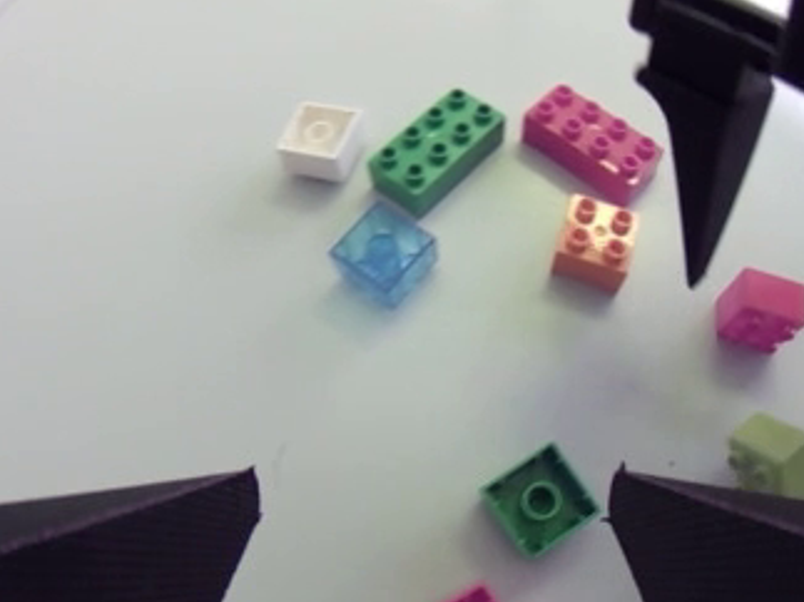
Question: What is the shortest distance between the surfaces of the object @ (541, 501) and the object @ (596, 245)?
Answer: Approximately 2.9in

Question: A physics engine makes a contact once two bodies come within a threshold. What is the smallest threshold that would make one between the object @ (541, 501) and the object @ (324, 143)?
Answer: Approximately 5.9in

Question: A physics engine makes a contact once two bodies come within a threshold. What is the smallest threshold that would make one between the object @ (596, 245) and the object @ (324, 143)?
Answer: Approximately 4.0in

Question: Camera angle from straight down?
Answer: Approximately 25 deg

